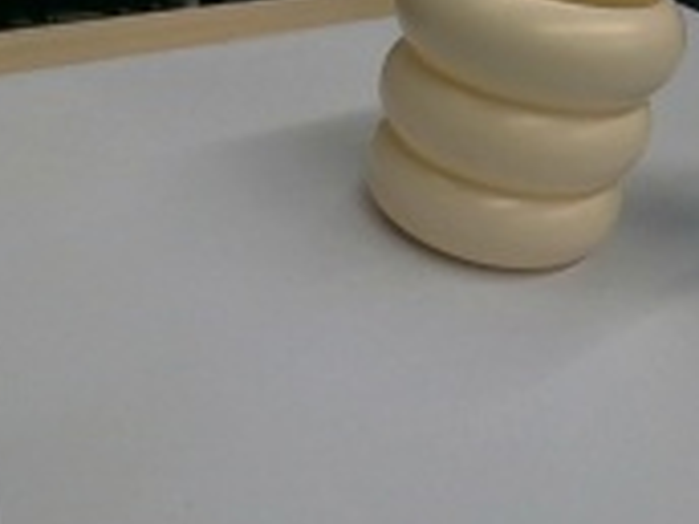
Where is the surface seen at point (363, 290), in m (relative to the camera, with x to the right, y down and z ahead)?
(0.005, 0.010, 0.313)

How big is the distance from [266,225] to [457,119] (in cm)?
8.2

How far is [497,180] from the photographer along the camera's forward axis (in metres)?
0.31

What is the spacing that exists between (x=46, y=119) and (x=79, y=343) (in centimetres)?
14.7

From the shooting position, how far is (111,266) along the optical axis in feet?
0.98

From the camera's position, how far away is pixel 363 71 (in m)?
0.48

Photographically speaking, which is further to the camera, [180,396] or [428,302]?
[428,302]

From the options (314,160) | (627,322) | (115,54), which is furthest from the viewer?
(115,54)

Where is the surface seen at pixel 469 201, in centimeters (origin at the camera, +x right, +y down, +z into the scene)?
(4.3, -2.1, 31.8)

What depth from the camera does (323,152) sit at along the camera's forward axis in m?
0.40

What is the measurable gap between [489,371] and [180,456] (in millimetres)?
107

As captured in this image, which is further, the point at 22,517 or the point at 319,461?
the point at 319,461

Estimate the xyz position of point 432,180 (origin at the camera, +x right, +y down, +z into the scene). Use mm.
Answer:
(30, -29, 322)

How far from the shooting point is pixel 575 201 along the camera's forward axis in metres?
0.32

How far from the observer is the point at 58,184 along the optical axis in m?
0.34

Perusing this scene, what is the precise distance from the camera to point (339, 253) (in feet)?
1.08

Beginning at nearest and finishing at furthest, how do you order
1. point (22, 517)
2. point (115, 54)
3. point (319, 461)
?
point (22, 517) → point (319, 461) → point (115, 54)

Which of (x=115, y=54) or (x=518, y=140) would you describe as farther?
(x=115, y=54)

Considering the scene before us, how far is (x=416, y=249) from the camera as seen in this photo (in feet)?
1.12

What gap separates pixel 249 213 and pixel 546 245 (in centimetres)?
11.2

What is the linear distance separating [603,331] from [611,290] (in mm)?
29

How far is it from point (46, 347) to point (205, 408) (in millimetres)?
53

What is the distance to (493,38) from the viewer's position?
28.9cm
